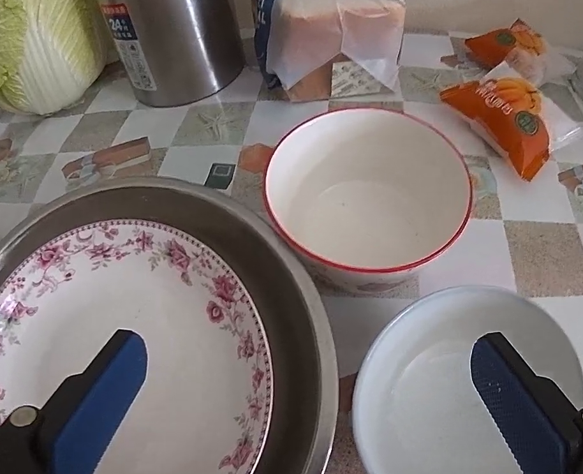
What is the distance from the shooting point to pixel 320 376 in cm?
15.9

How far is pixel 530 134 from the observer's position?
0.820 ft

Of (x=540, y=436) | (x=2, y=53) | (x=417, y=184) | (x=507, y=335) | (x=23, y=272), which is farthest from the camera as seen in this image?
(x=2, y=53)

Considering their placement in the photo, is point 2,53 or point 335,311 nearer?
point 335,311

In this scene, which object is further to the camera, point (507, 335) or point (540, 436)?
point (507, 335)

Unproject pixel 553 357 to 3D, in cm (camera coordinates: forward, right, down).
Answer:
(15.6, 12.9, 6.2)

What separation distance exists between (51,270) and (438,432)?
238 mm

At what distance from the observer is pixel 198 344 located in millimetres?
199

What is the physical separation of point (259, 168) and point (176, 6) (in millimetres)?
159

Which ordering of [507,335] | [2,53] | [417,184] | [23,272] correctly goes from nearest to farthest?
[507,335] → [23,272] → [417,184] → [2,53]

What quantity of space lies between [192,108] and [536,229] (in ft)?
1.030

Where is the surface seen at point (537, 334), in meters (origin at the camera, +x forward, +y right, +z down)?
(0.163, 0.121, 0.050)

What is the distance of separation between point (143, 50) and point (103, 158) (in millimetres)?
105

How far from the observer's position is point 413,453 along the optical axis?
0.172m

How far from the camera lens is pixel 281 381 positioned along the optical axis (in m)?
0.164

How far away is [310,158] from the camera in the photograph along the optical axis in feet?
0.804

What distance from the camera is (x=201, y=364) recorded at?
19.4 centimetres

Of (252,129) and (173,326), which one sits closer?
(173,326)

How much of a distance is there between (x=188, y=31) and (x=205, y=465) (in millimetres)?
322

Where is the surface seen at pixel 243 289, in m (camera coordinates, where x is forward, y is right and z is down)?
(0.183, -0.023, 0.025)

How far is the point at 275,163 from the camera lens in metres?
0.220

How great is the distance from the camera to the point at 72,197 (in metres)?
0.223

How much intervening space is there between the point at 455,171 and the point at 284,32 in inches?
6.32
